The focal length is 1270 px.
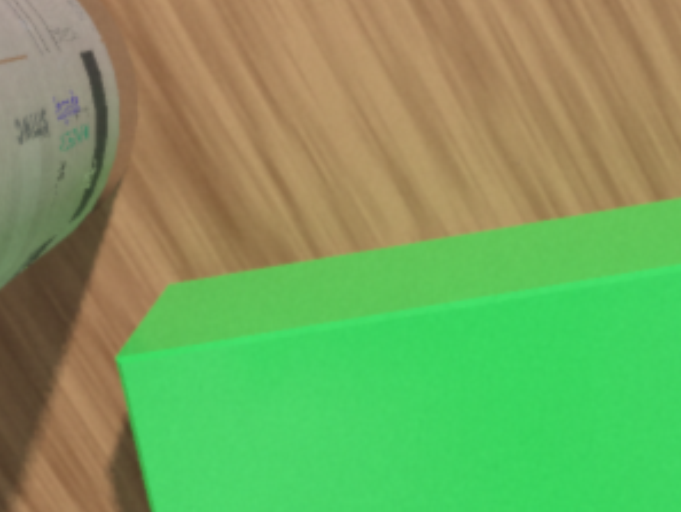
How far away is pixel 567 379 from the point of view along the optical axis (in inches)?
6.60

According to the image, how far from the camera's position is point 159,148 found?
0.682ft

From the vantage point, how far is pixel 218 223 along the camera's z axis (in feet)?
0.690

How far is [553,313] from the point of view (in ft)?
0.544

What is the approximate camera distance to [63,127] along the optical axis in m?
0.158

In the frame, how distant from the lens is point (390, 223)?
209mm

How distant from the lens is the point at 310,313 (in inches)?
6.88
